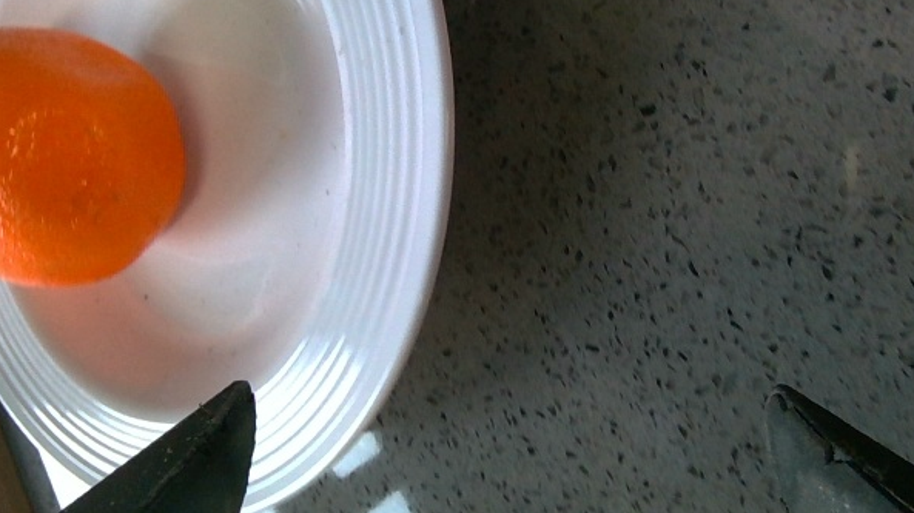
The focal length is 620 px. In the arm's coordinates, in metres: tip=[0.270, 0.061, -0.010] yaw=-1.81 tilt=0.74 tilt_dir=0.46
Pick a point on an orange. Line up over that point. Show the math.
Orange: pixel (74, 140)
Spot straight below the gripper: (607, 362)
Offset right in the picture ≈ -0.118 m
Offset up in the picture ≈ 0.053 m
Picture right, in the arm's axes = (cos(yaw), sin(yaw)) = (cos(-1.81), sin(-1.81)) = (-0.237, -0.972)
Picture up, in the arm's axes = (-sin(yaw), cos(yaw)) = (0.972, -0.237)
Move = offset right × picture right + offset up × picture up = -0.118 × (-0.237, -0.972) + 0.053 × (0.972, -0.237) = (0.079, 0.102) m
New position = tip + move = (0.270, 0.061) + (0.079, 0.102) = (0.349, 0.163) m
Distance to move = √(0.079² + 0.102²) = 0.129 m
Lined up already (within 0.02 m)? 0.129 ≥ 0.02, so no
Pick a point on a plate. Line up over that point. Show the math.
Plate: pixel (282, 10)
Spot straight below the gripper: (607, 362)
Offset right in the picture ≈ -0.087 m
Offset up in the picture ≈ 0.095 m
Picture right, in the arm's axes = (cos(yaw), sin(yaw)) = (cos(-1.81), sin(-1.81)) = (-0.237, -0.972)
Picture up, in the arm's axes = (-sin(yaw), cos(yaw)) = (0.972, -0.237)
Move = offset right × picture right + offset up × picture up = -0.087 × (-0.237, -0.972) + 0.095 × (0.972, -0.237) = (0.113, 0.062) m
New position = tip + move = (0.270, 0.061) + (0.113, 0.062) = (0.383, 0.123) m
Distance to move = √(0.113² + 0.062²) = 0.129 m
Lined up already (within 0.02 m)? 0.129 ≥ 0.02, so no
